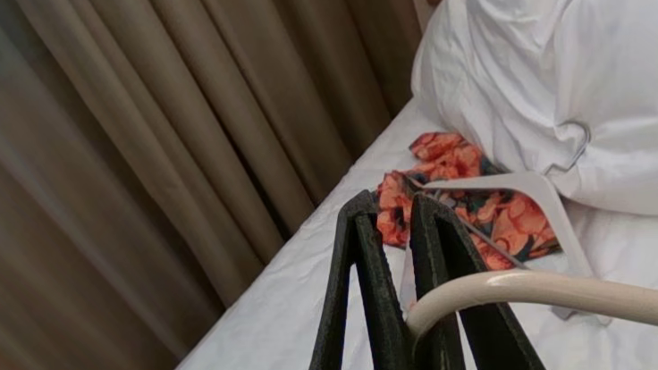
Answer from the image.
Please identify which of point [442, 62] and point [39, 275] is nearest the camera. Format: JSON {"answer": "point [442, 62]"}
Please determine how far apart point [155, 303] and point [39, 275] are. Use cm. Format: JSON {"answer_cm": 28}
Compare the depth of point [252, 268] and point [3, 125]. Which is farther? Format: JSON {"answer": "point [252, 268]"}
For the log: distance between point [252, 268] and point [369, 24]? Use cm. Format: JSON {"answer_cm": 82}
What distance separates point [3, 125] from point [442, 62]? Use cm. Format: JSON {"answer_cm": 95}
